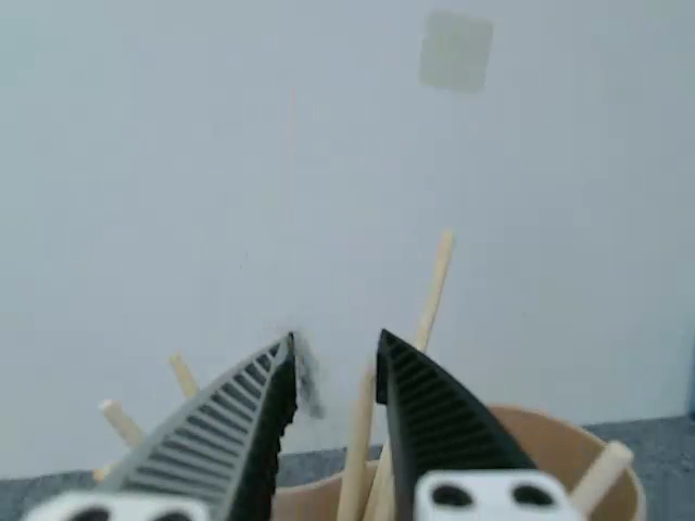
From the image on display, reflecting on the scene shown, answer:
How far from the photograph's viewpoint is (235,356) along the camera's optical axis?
42.8cm

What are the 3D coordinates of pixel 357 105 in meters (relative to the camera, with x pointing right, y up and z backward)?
(0.016, 0.115, -0.378)

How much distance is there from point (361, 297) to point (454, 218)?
108 mm

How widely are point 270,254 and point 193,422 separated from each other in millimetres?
315

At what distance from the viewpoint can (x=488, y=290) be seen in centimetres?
46.6

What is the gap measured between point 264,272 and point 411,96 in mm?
184

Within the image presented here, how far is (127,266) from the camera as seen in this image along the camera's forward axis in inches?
14.87

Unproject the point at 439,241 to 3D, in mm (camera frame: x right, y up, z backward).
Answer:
(91, 13, -436)

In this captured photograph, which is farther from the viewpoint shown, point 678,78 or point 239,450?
point 678,78

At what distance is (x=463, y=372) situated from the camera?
49.5cm

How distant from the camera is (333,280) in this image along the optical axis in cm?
42.7

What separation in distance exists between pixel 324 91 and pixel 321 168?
0.189 ft

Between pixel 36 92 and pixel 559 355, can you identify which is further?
pixel 559 355

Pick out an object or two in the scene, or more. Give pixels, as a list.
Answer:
- chopstick (433, 291)

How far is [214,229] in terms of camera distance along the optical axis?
0.38 meters

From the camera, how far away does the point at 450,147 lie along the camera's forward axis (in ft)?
1.34

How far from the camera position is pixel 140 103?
0.34m
